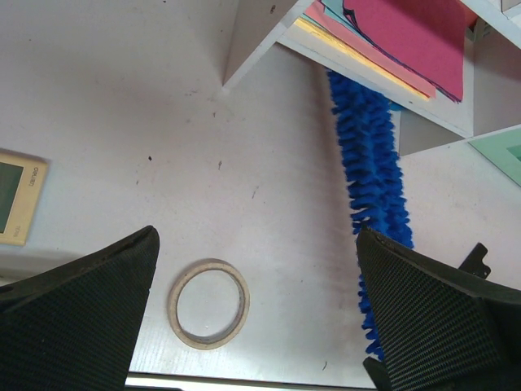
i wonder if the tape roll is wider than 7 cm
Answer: Yes
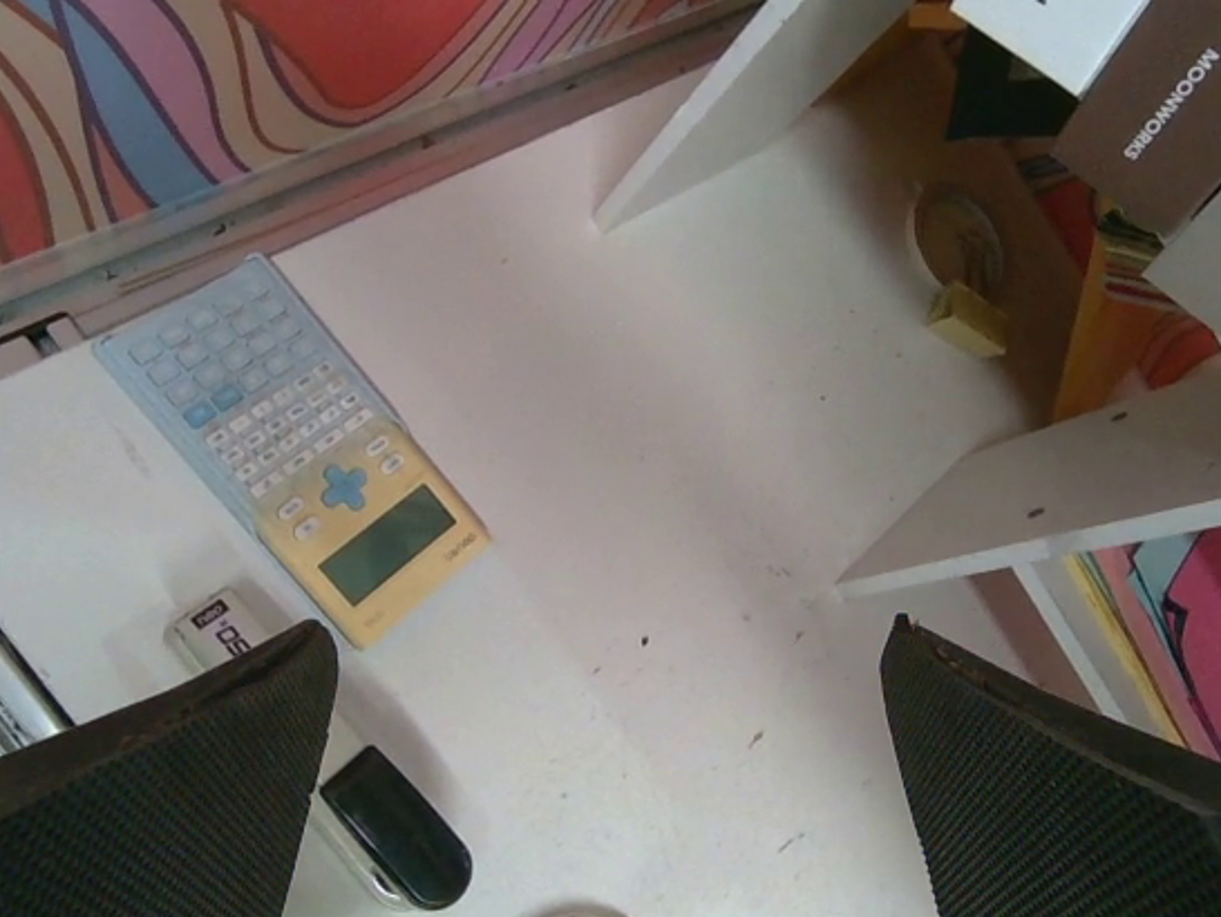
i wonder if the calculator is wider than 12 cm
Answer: No
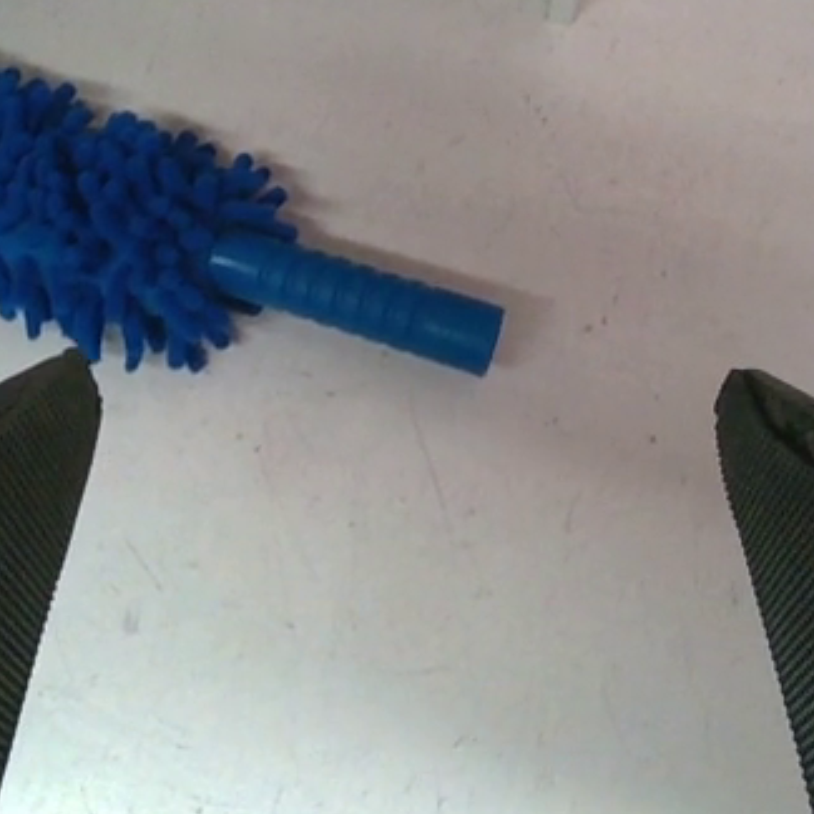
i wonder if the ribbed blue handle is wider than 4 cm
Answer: No
